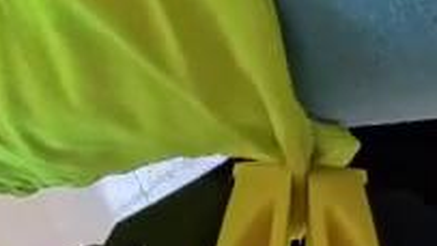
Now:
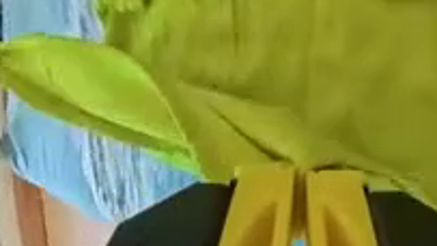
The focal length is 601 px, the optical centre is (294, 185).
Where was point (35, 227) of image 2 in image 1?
out of view
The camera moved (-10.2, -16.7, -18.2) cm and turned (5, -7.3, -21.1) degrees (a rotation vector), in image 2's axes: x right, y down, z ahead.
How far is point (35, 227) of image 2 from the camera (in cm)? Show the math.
In image 1: out of view, so can't triangulate
Depth by eye ~ 339.1 cm
